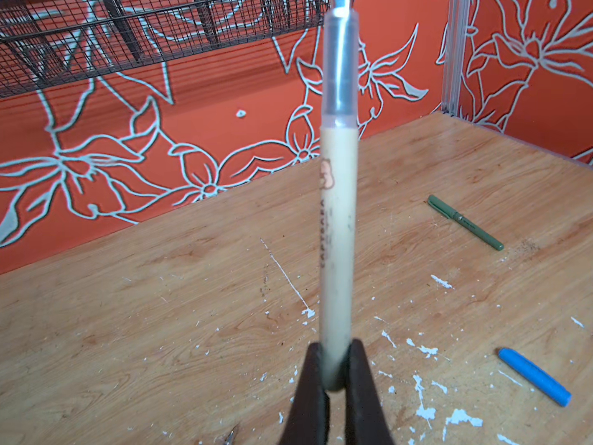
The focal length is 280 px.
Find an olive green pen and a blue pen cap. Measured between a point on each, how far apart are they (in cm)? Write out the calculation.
Olive green pen: at (465, 223), depth ≈ 43.1 cm
Blue pen cap: at (535, 376), depth ≈ 26.2 cm
Gap across the image ≈ 12.0 cm
Depth gap = 43.1 − 26.2 = 16.9 cm
Total distance = √(gap across the image² + depth gap²) = √(12.0² + 16.9²) = 20.7 cm
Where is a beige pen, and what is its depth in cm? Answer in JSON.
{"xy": [339, 223], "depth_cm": 7.5}
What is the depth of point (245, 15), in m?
0.522
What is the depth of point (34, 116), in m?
0.464
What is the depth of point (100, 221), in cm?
57.2
